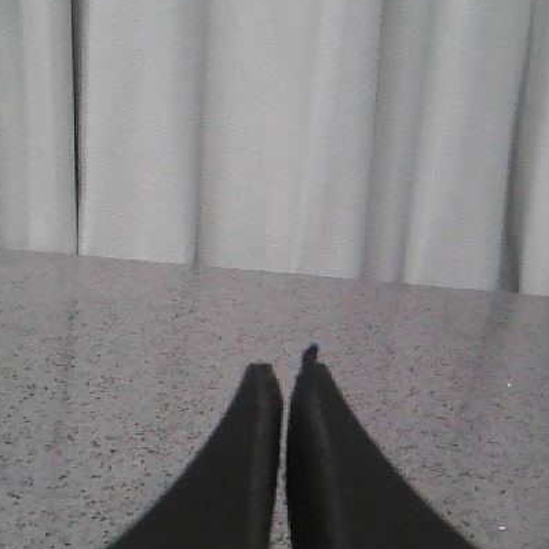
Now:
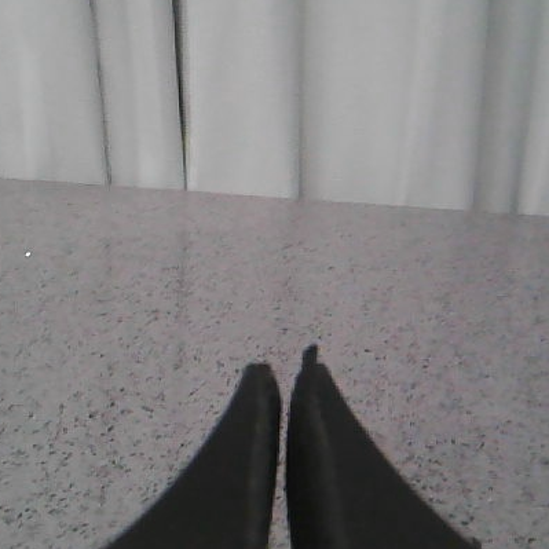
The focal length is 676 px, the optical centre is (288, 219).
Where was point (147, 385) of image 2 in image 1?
[16, 469]
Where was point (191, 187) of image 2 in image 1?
[83, 252]
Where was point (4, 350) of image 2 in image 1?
out of view
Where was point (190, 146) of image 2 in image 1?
[84, 210]
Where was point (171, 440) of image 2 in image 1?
[35, 530]
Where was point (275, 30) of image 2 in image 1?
[174, 101]
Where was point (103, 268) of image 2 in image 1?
out of view
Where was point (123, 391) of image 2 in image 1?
out of view
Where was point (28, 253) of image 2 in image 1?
out of view
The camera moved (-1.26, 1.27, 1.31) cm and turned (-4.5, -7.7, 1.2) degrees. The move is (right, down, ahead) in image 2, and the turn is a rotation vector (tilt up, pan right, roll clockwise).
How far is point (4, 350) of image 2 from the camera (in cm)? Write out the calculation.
Same point in image 1: out of view, so can't triangulate
Depth by eye ≈ 35.9 cm
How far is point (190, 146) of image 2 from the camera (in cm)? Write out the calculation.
Same point in image 1: (84, 210)
Lens distortion: small
With the camera's turn undone = (84, 210) rotated by (4.5, 7.7, -1.2) degrees = (179, 161)
Disparity in y = 161 - 146 = 15 px
Pixels from centre = 161 - 219 = -58 px
Depth = (focal length * move down - pixels from centre * move ahead) / disparity = (676 * 1.27 - (-58) * 1.31) / 15 = (858.52 - (-75.98)) / 15 = 934.5 / 15 = 62.3 cm
